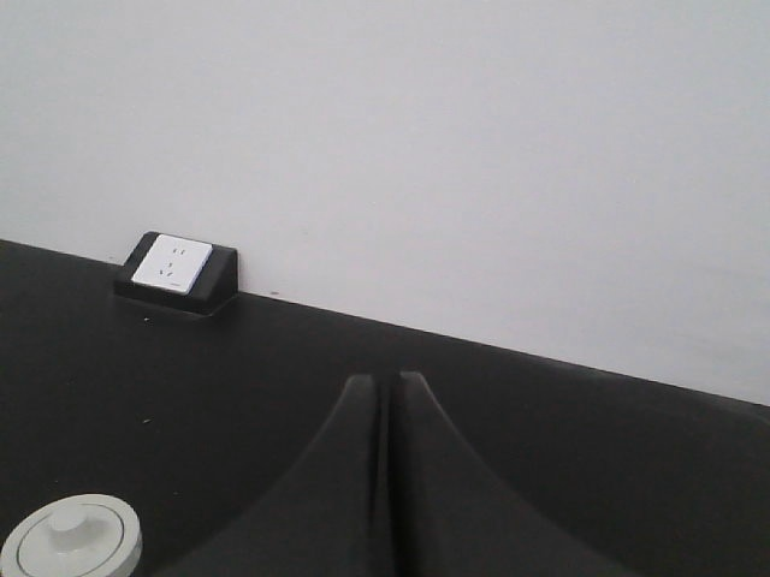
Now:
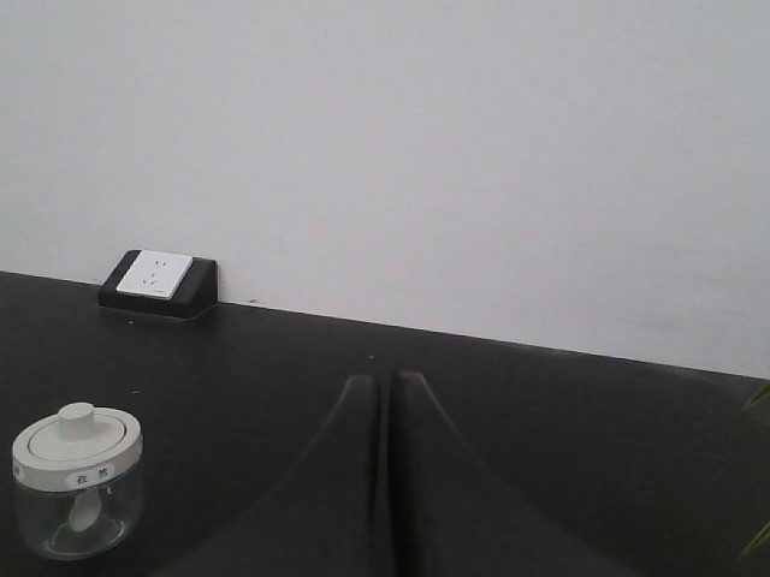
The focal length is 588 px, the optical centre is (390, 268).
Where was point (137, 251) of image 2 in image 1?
[155, 235]
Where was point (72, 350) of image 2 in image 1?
[84, 357]
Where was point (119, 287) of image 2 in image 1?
[135, 277]
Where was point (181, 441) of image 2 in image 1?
[191, 492]
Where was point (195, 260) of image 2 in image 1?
[215, 248]
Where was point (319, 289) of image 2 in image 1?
[345, 285]
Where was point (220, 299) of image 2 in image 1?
[241, 289]
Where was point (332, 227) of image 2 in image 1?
[361, 223]
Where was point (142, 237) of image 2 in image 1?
[159, 219]
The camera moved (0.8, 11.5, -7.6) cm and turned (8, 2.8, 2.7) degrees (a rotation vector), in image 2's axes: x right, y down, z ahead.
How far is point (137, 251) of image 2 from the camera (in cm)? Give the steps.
In image 1: (155, 235)
Lens distortion: small
Corrected for the turn = (155, 235) rotated by (-8, -2.8, -2.7) degrees = (121, 330)
Shift in y = 330 − 251 = 79 px
Pixels from centre = 330 − 268 = 62 px
Depth = (focal length × move down − pixels from centre × move ahead) / shift = (588 × 11.5 − 62 × (-7.6)) / 79 = (6762 − (-471.2)) / 79 = 7233.2 / 79 = 91.6 cm
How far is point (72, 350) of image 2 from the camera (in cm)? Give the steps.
In image 1: (84, 357)
Lens distortion: small
Corrected for the turn = (84, 357) rotated by (-8, -2.8, -2.7) degrees = (42, 463)
Shift in y = 463 − 350 = 113 px
Pixels from centre = 463 − 268 = 195 px
Depth = (focal length × move down − pixels from centre × move ahead) / shift = (588 × 11.5 − 195 × (-7.6)) / 113 = (6762 − (-1482)) / 113 = 8244 / 113 = 73.0 cm
